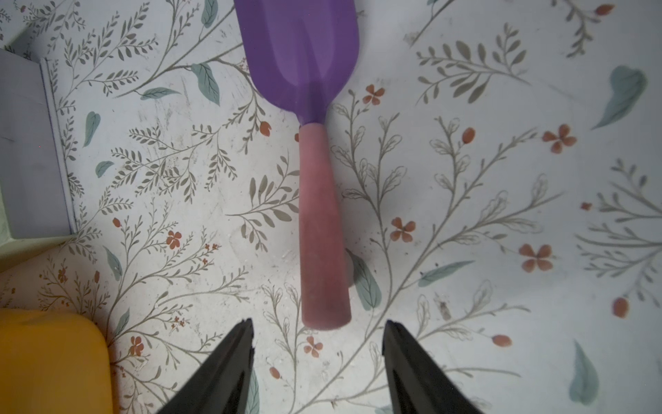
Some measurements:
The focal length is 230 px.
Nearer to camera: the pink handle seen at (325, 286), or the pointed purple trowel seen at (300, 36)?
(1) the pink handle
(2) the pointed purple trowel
1
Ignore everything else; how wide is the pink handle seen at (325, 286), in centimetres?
2.2 cm
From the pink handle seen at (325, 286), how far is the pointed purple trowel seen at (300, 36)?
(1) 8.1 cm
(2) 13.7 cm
2
